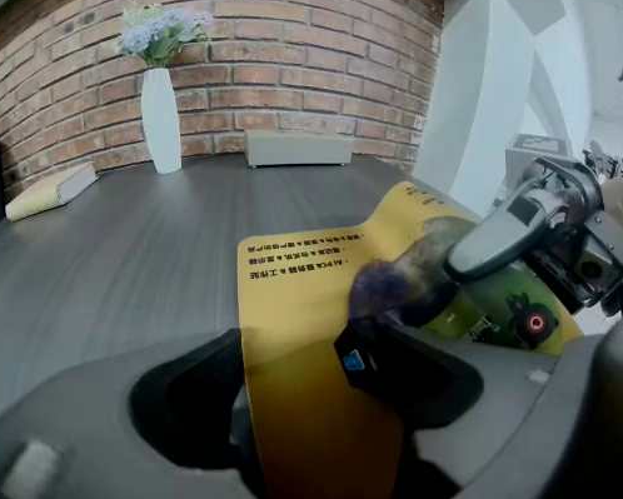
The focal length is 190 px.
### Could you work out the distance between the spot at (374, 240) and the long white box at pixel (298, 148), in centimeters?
About 28.0 centimeters.

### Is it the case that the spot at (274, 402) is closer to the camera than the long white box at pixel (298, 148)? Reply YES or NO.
YES.

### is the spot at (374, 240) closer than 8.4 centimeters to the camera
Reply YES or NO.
NO.

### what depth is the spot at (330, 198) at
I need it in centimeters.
About 27.3 centimeters.

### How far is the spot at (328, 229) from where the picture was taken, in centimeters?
About 20.7 centimeters.

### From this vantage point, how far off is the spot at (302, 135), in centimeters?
About 35.2 centimeters.

